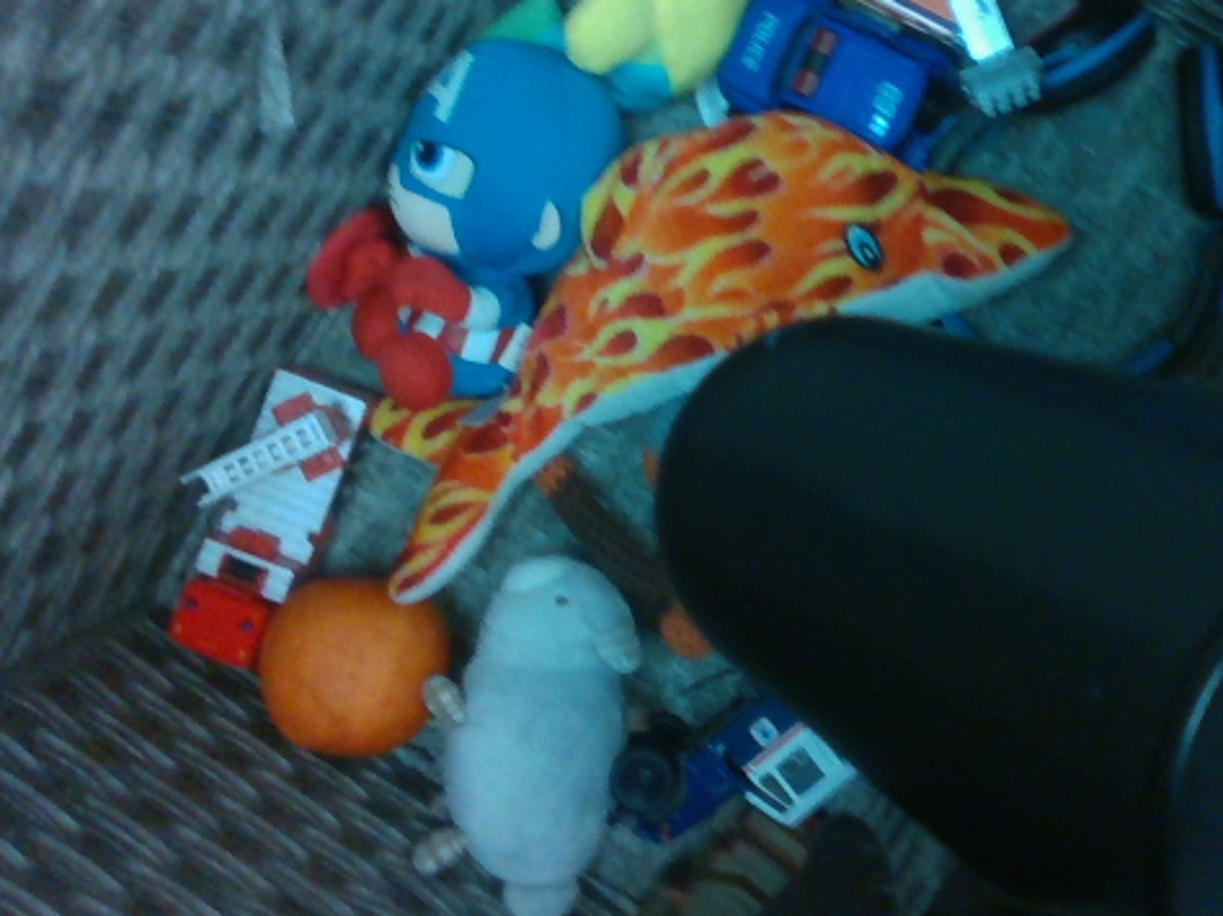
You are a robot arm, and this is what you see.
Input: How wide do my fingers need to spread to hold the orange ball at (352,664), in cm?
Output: 7.1 centimeters
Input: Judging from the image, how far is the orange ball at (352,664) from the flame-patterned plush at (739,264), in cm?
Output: 23.0 centimeters
